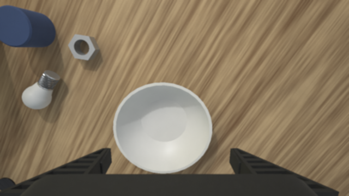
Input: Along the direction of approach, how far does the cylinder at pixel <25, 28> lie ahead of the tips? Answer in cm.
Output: 7.2 cm
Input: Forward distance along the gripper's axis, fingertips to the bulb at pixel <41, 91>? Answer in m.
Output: 0.089 m
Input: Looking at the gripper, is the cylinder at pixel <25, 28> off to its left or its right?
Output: Left
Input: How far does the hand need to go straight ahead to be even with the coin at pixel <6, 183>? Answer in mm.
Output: 113 mm
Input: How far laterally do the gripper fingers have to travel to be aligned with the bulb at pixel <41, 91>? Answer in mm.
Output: Left: 145 mm
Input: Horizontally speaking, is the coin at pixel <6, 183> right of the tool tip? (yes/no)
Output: No
